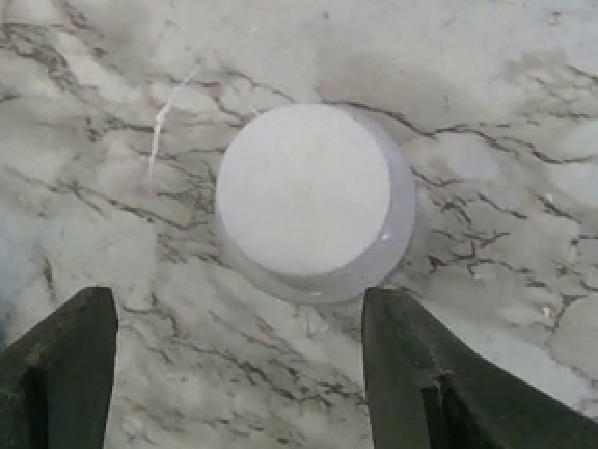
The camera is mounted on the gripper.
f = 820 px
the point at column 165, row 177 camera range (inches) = 10.7
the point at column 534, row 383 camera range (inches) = 9.9
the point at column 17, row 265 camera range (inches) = 10.8
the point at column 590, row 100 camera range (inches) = 10.2
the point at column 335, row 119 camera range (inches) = 7.0
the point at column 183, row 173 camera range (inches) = 10.7
